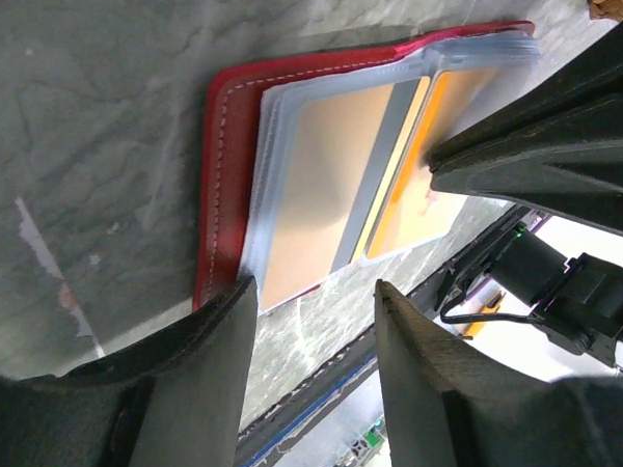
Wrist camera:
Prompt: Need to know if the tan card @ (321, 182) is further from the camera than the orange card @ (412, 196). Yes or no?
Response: no

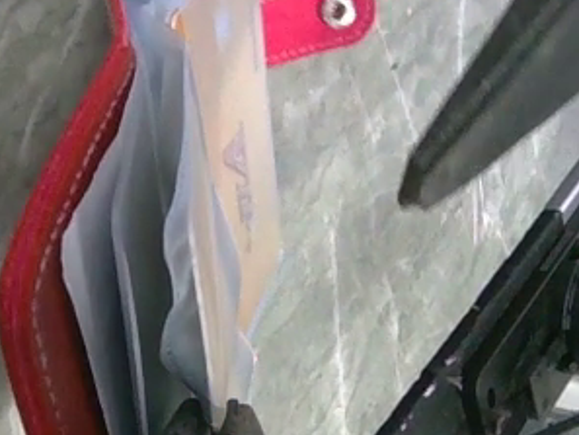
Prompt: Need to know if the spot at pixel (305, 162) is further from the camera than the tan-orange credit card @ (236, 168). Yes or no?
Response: yes

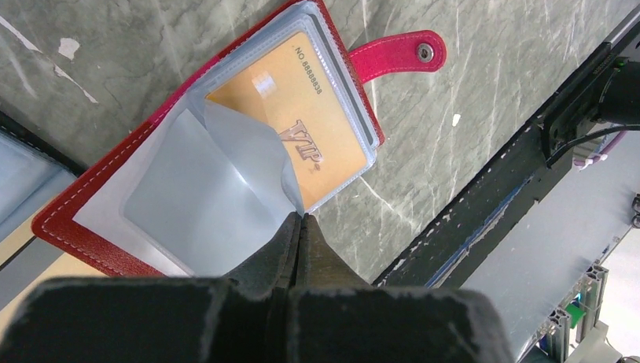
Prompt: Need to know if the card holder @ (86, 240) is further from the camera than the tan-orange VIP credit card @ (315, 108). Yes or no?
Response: no

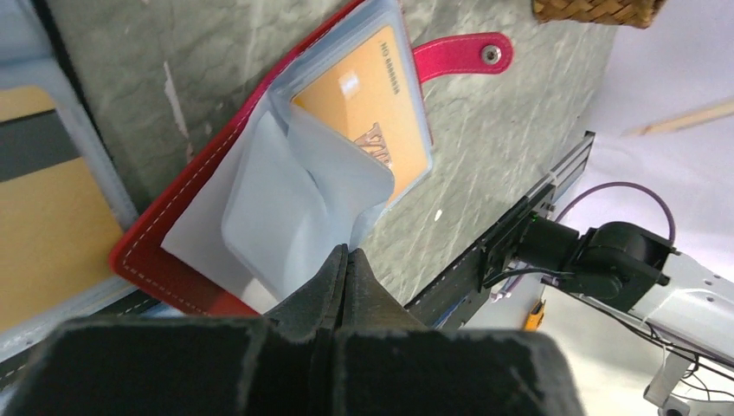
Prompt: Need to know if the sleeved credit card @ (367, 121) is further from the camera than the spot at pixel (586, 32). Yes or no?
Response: no

